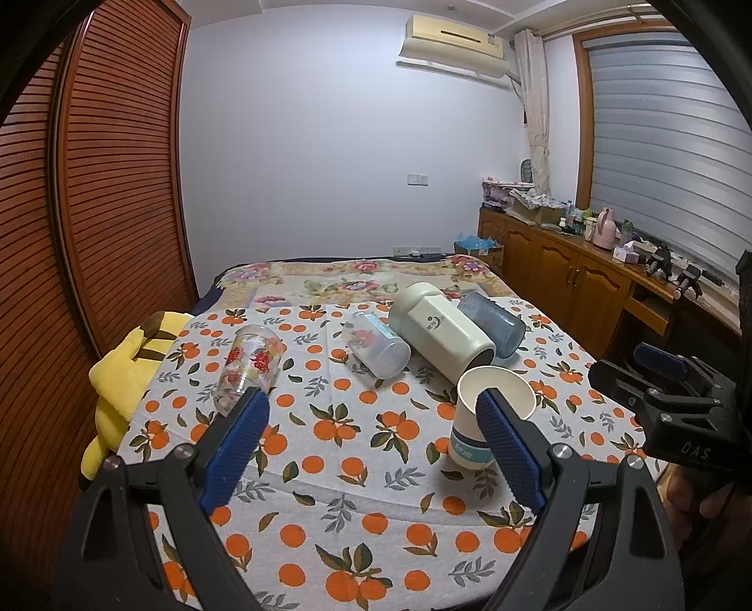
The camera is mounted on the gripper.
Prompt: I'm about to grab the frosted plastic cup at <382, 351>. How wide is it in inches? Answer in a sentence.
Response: It measures about 2.0 inches.

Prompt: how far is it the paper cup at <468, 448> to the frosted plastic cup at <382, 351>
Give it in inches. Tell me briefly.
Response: Looks like 5.9 inches.

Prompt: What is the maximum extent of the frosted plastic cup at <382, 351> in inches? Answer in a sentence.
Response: My estimate is 3.4 inches.

